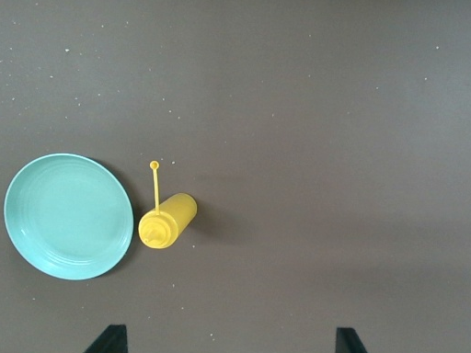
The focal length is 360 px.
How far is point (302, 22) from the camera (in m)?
0.513
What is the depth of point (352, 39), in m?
0.517
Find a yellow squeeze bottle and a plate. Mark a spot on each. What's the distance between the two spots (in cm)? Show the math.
Yellow squeeze bottle: pixel (162, 224), depth ≈ 41.6 cm
Plate: pixel (68, 212), depth ≈ 55.9 cm
Gap across the image ≈ 18.8 cm
Depth gap = 55.9 - 41.6 = 14.3 cm
Straight-line distance = √(gap across the image² + depth gap²) = √(18.8² + 14.3²) = 23.6 cm
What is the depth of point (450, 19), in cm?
51.2
